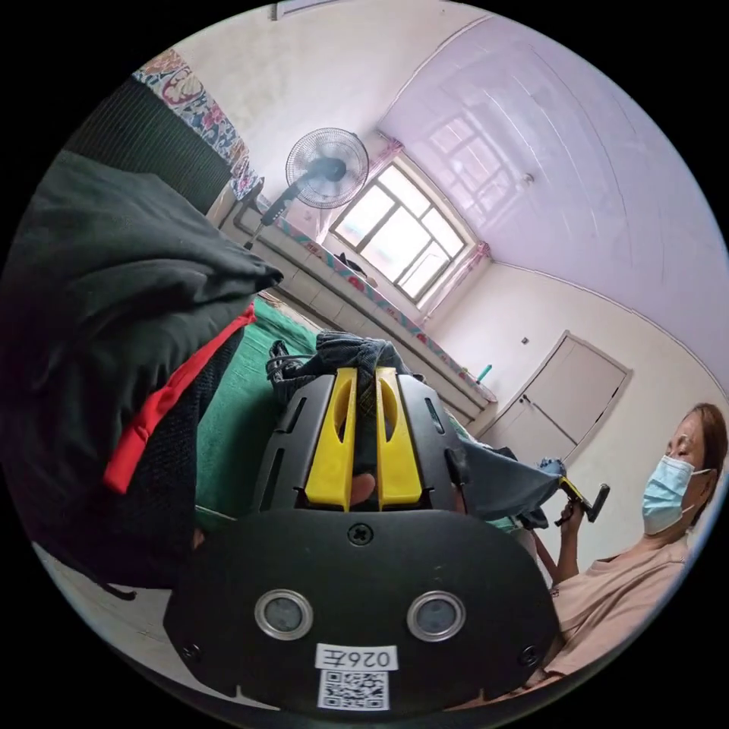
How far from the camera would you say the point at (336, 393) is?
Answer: ~10.1 cm
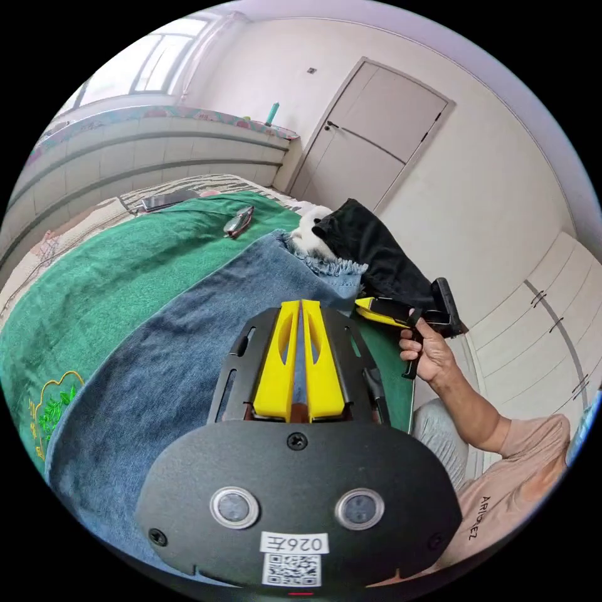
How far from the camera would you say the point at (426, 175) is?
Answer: ~130.4 cm
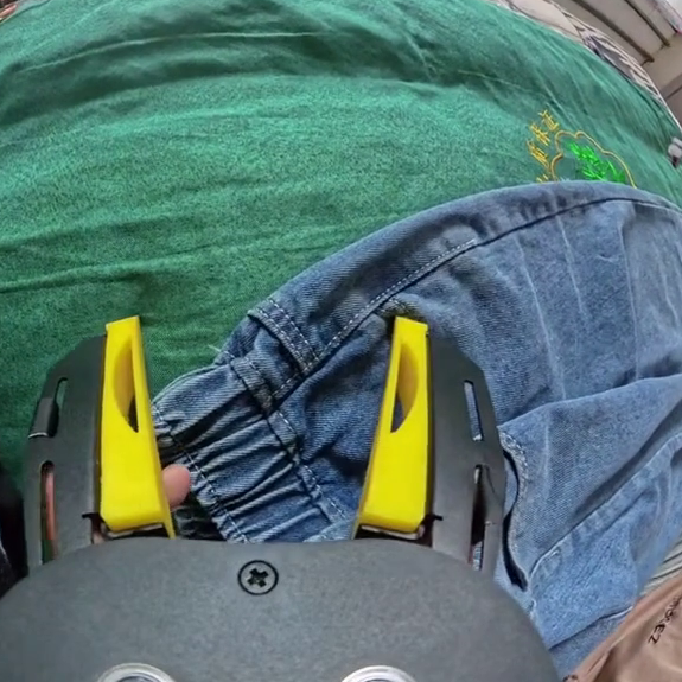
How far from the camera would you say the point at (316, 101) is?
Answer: ~21.0 cm
